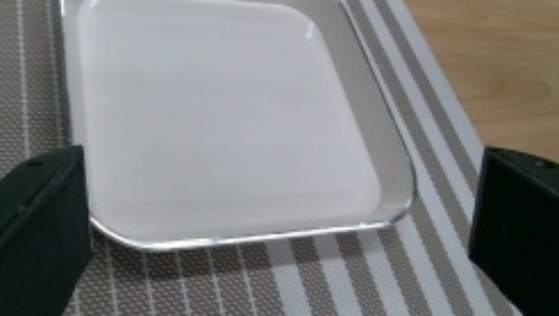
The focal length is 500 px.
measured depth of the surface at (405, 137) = 27 centimetres.
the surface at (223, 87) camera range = 24 centimetres.
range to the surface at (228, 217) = 20 centimetres.
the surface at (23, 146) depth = 18 centimetres.
